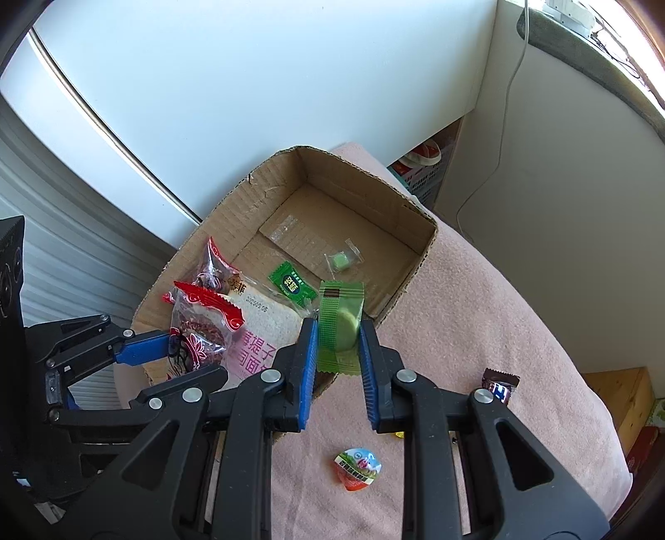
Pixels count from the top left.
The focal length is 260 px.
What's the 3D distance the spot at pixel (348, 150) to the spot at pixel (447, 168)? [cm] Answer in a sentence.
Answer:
In the real scene, the spot at pixel (348, 150) and the spot at pixel (447, 168) are separated by 54.7 cm, point to point.
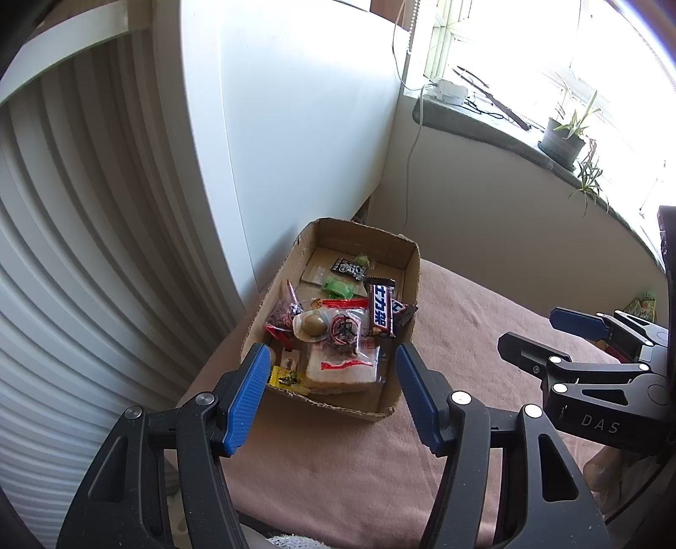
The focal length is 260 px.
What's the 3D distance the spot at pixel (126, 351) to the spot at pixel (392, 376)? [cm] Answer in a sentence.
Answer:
In the real scene, the spot at pixel (126, 351) and the spot at pixel (392, 376) are separated by 39.1 cm, point to point.
